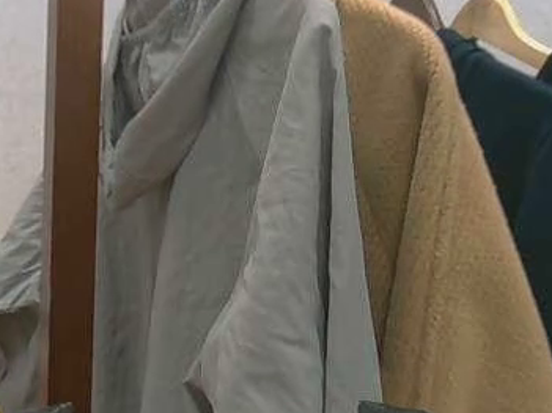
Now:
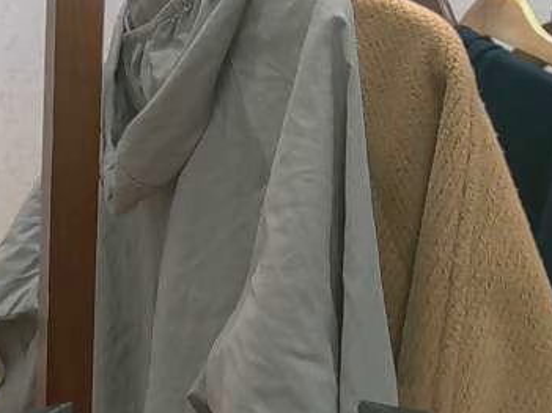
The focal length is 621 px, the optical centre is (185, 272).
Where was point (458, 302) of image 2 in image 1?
[438, 293]
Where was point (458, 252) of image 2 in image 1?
[438, 246]
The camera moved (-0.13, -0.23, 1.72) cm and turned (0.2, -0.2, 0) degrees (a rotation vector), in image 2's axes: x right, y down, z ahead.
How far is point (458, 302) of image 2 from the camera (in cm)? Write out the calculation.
Match in image 1: (438, 293)
Lens distortion: small
With the camera's turn undone = (438, 293) rotated by (-0.2, 0.2, 0) degrees = (441, 295)
Shift in x = 441 − 458 = -17 px
Pixels from centre = 441 − 185 = 256 px
Depth = (focal length × move right − pixels from centre × move ahead) / shift = (621 × (-0.13) − 256 × 1.72) / (-17) = (-80.73 − 440.32) / (-17) = -521.05 / (-17) = 30.6 cm
